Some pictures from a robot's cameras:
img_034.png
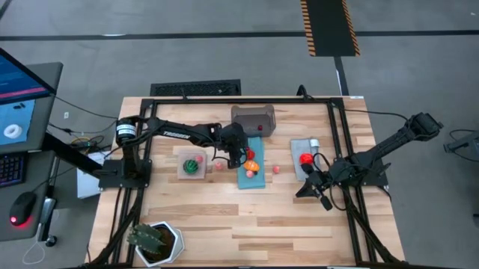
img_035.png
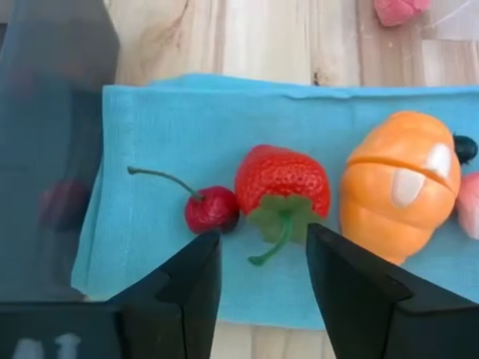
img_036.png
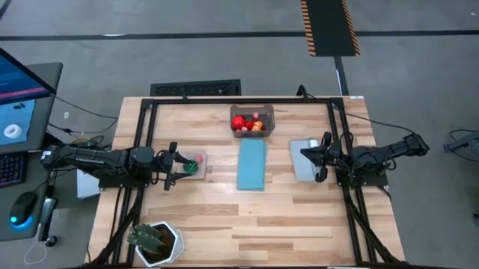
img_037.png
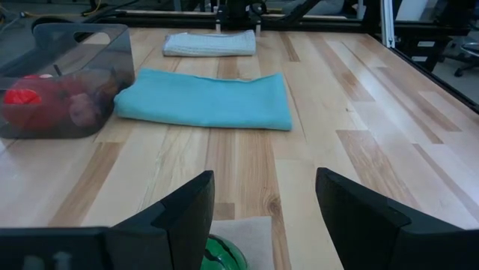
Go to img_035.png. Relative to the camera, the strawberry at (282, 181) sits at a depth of 0.120 metres.
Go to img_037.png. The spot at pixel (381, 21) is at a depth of 0.629 metres.
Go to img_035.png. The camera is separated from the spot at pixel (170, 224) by 0.141 metres.
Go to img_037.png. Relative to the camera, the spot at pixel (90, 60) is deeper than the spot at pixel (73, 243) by 0.239 metres.
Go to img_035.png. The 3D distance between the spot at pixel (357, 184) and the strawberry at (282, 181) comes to 0.035 metres.
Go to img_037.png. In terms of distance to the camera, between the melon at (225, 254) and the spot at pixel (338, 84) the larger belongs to the spot at pixel (338, 84).
